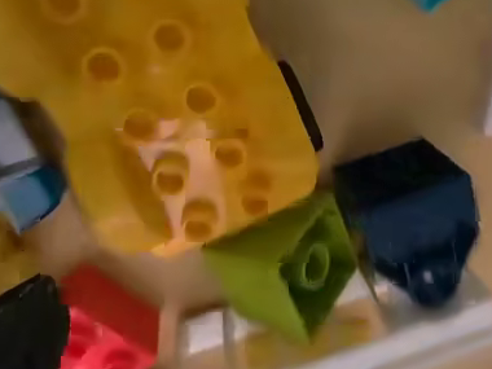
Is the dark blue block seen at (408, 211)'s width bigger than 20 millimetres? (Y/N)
Y.

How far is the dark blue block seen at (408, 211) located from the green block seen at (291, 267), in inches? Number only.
1.5

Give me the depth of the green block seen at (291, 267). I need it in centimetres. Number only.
14.7

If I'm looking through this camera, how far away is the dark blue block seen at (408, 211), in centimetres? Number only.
14.0

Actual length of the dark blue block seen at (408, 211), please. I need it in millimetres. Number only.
50

